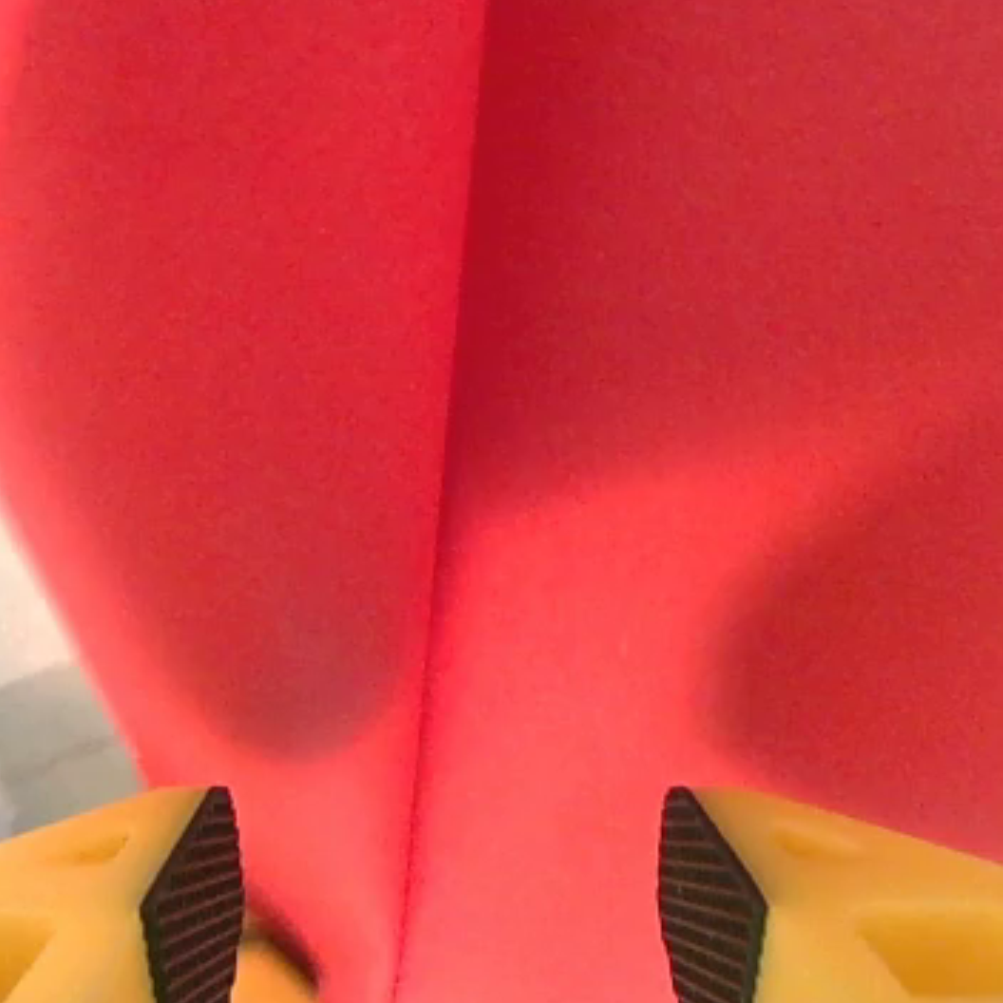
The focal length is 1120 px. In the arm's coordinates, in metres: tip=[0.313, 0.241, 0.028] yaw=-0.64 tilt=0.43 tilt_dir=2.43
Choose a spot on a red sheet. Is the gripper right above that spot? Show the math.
Red sheet: pixel (448, 537)
Where the gripper would land: (525, 711)
Error right in the picture ≈ -0.008 m
Error up in the picture ≈ 0.019 m
Picture right, in the arm's axes = (cos(yaw), sin(yaw)) = (cos(-0.64), sin(-0.64)) = (0.802, -0.597)
Picture up, in the arm's axes = (-sin(yaw), cos(yaw)) = (0.597, 0.802)
Move = error right * picture right + error up * picture up = -0.008 * (0.802, -0.597) + 0.019 * (0.597, 0.802) = (0.005, 0.020) m
Goal = tip + move = (0.313, 0.241) + (0.005, 0.020) = (0.318, 0.261) m
Distance to move = sqrt(0.005^2 + 0.020^2) = 0.021 m
Lined up (within 0.02 m)? 0.021 >= 0.02, so no
